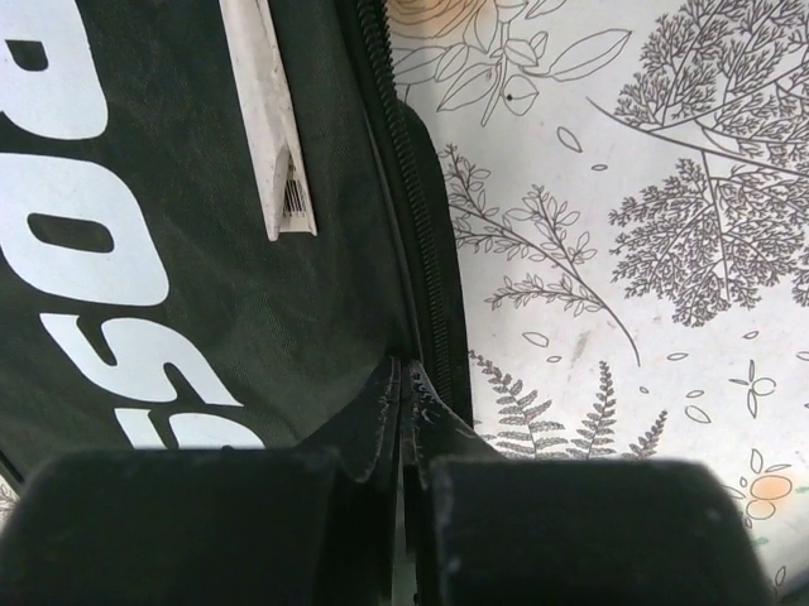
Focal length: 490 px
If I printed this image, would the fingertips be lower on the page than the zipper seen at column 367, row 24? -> Yes.
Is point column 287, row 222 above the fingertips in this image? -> Yes.
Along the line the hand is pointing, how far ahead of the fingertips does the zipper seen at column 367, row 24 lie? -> 39 millimeters.
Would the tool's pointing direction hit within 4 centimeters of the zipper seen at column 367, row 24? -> No.
